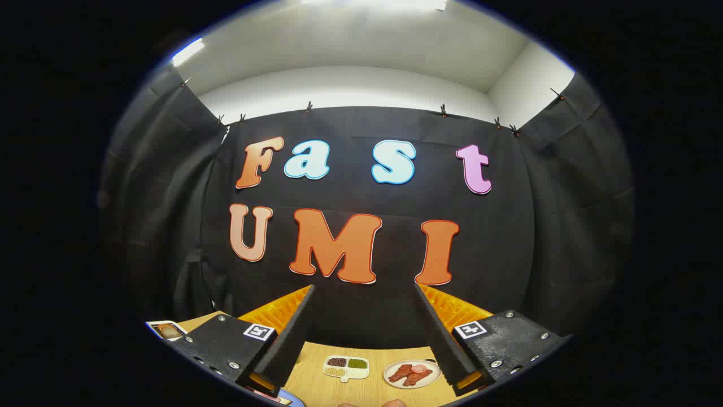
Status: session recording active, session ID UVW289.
Let me check the distance from the black cloth booth wall at pixel 362,316 to point 319,129.
Answer:
Approx. 1047 millimetres.
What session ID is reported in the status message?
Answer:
UVW289
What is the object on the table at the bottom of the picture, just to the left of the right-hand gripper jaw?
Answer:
A plate of reddish-brown food
Can you see whether the black cloth booth wall at pixel 362,316 or point 319,129 is farther from the camera?
Answer:
Point 319,129.
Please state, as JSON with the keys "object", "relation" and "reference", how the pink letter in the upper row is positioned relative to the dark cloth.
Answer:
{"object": "pink letter", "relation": "on", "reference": "dark cloth"}
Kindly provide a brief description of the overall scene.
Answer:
A wide-angle view shows a two-jawed gripper extending over a light wooden table that holds dishes of food. Behind the table, black cloth hangs as a backdrop, bearing large colourful letters that read "Fast UMI". A pale ceiling with lights is visible above.
